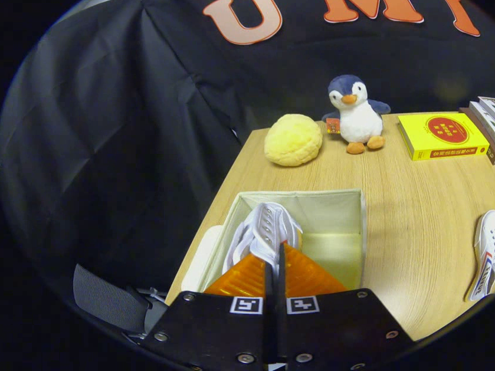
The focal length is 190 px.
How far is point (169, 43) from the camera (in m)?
0.643
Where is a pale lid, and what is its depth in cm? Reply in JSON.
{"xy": [200, 258], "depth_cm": 36.5}
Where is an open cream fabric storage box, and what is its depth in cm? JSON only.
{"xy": [338, 211], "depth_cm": 26.5}
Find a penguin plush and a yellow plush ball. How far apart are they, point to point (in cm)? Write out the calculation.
Penguin plush: at (357, 115), depth ≈ 43.9 cm
Yellow plush ball: at (292, 140), depth ≈ 46.6 cm
Difference across the image ≈ 18.0 cm
Depth difference = 46.6 - 43.9 = 2.7 cm
Straight-line distance = √(difference across the image² + depth difference²) = √(18.0² + 2.7²) = 18.2 cm
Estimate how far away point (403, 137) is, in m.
0.454
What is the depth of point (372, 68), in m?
0.527
